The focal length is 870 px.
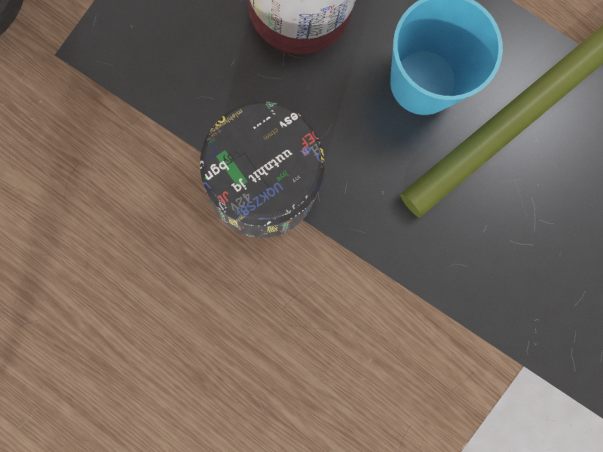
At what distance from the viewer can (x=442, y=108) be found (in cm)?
68.5

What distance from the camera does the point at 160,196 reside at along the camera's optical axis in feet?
2.330

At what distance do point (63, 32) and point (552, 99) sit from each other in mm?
408

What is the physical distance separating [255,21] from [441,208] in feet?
0.714

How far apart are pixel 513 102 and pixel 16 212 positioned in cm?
41.5

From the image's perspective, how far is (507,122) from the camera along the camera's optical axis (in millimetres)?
704

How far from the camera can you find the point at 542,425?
1.503m

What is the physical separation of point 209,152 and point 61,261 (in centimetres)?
18.2

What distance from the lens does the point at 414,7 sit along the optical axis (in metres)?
0.638

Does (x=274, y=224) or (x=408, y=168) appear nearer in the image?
(x=274, y=224)

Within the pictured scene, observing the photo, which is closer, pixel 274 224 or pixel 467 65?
pixel 274 224

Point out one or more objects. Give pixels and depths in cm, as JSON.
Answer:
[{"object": "jar", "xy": [261, 169], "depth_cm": 60.2}, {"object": "cup", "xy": [443, 54], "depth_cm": 72.5}]

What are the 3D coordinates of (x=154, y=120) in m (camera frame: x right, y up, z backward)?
(-0.122, 0.088, -0.717)

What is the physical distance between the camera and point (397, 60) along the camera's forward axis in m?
0.633

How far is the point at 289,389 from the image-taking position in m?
0.698

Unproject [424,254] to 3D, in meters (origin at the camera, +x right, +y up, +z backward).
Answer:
(0.102, -0.023, -0.715)

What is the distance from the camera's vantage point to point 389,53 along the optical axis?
73.3 centimetres
